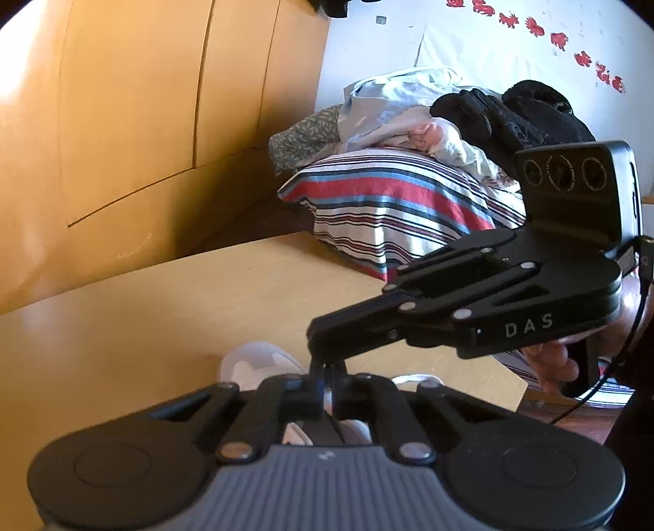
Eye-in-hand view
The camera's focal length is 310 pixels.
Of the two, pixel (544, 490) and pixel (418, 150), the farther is pixel (418, 150).
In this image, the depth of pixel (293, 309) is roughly 17 in.
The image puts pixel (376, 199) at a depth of 19 in.
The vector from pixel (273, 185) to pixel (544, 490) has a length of 56 in.
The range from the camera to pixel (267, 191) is 51 in.
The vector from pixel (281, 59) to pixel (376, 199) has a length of 38 in.
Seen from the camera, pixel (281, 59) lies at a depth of 38 in.
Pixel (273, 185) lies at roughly 53 in from the camera.
